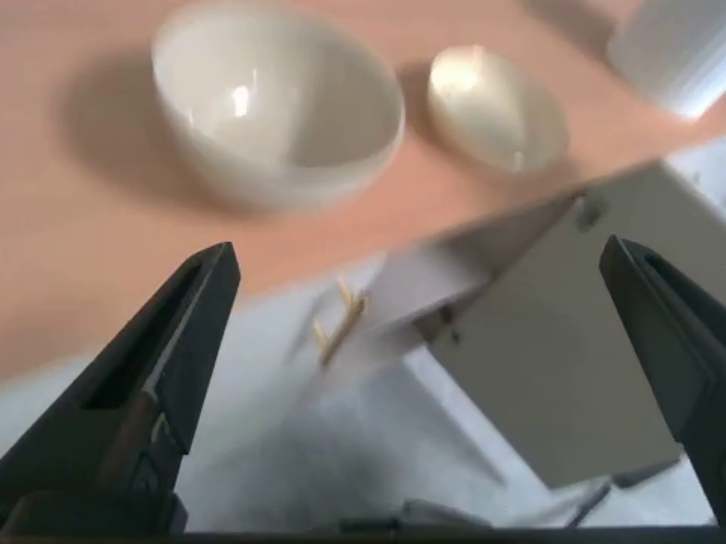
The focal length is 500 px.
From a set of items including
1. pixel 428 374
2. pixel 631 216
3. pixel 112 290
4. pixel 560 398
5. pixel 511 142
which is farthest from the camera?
pixel 428 374

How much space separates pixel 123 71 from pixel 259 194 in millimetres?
154

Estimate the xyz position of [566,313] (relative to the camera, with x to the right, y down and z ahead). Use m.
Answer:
(0.332, 0.068, 0.789)

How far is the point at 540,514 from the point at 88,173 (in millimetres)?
1149

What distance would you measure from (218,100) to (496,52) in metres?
0.348

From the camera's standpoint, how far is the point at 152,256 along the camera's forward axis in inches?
11.94

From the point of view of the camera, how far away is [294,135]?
37.7 centimetres

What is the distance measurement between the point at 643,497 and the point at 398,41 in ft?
4.137

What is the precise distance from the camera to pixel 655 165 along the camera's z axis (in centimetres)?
57.8

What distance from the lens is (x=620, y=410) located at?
79.4 cm

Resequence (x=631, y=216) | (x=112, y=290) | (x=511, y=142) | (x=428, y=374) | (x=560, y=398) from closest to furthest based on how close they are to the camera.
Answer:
(x=112, y=290)
(x=511, y=142)
(x=631, y=216)
(x=560, y=398)
(x=428, y=374)

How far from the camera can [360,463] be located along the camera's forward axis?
1.034m

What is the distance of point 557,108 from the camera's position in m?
0.477

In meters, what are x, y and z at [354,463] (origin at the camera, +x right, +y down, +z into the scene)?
(-0.017, 0.403, 1.030)

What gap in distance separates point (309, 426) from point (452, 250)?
1.598 ft

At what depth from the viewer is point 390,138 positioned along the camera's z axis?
0.322 metres

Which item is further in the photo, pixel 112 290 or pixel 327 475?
pixel 327 475

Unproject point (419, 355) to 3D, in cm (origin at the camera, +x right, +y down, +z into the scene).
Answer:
(13.9, 20.7, 120.2)

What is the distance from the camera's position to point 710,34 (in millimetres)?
532

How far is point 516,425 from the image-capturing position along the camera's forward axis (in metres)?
0.992

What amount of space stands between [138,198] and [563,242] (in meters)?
0.611

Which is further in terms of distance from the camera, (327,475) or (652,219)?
(327,475)

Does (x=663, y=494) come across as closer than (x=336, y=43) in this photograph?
No
